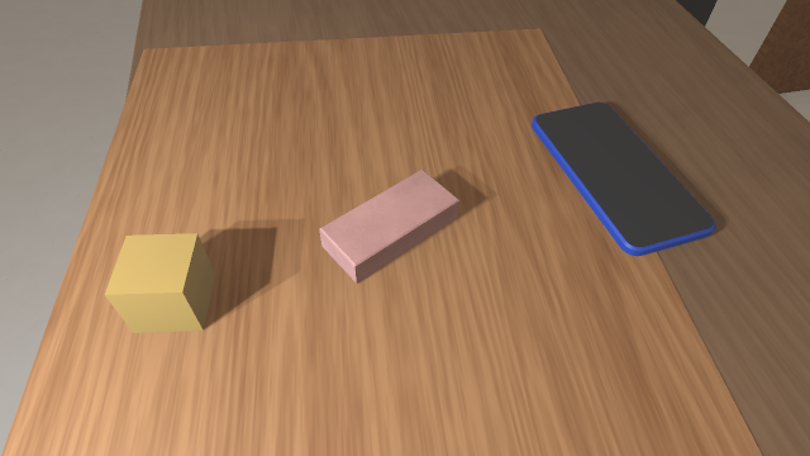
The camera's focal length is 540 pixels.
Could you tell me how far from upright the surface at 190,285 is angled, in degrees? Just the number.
2

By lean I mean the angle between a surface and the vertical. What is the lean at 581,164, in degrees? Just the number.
90

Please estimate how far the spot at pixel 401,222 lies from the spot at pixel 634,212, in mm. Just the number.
154

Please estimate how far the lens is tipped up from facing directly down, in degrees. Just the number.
40

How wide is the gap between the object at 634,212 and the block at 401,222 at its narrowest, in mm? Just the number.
89

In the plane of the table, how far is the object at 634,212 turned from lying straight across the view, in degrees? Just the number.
72

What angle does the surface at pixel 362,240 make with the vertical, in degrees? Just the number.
90

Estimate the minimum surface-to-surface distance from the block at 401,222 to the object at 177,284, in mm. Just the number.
66

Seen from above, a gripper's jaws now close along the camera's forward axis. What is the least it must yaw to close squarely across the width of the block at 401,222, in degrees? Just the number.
40

